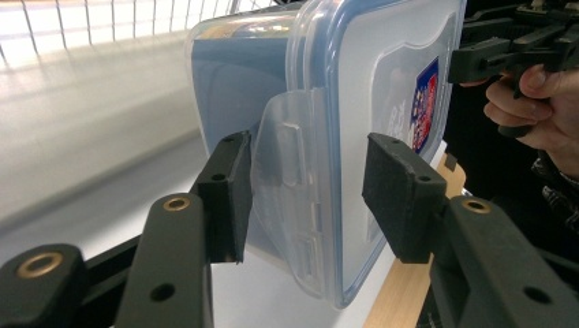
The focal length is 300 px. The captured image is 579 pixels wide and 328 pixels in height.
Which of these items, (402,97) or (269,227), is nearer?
(269,227)

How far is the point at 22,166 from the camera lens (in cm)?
22.0

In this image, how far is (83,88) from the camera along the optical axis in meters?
0.283

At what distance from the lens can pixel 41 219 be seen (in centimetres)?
21.7

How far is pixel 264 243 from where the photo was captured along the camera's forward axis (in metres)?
0.162

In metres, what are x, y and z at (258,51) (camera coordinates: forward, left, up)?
(0.108, 0.011, 0.041)

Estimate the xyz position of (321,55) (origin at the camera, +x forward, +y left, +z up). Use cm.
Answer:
(9.4, -1.0, 3.5)

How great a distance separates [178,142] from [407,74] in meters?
0.220

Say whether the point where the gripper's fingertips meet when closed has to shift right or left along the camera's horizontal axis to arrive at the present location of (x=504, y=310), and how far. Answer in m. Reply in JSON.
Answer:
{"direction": "right", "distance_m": 0.024}

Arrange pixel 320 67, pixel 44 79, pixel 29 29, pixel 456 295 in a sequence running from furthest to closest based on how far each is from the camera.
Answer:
pixel 29 29, pixel 44 79, pixel 320 67, pixel 456 295

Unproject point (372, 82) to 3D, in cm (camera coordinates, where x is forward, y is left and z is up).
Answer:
(13.0, -3.6, 3.6)

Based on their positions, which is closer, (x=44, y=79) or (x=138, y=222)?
(x=138, y=222)

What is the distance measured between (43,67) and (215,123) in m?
0.246

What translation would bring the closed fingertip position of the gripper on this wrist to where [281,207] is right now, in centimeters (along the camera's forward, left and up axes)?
(2.5, 1.3, -1.8)

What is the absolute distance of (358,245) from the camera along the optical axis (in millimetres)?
161

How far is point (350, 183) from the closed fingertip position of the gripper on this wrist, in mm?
23

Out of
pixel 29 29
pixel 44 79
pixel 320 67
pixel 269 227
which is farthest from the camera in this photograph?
pixel 29 29

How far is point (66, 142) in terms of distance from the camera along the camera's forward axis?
0.244 metres

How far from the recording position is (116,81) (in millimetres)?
304

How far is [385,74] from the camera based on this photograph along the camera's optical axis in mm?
143

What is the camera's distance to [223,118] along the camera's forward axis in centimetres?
14.2

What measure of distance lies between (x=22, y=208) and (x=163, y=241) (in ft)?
0.699

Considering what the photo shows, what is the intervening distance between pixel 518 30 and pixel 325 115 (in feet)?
0.700

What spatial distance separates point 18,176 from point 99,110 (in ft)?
0.287

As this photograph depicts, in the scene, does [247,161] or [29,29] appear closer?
[247,161]

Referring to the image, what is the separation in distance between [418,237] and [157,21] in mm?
458

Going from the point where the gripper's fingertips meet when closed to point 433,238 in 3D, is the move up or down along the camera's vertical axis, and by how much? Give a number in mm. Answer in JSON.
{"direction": "down", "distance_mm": 18}
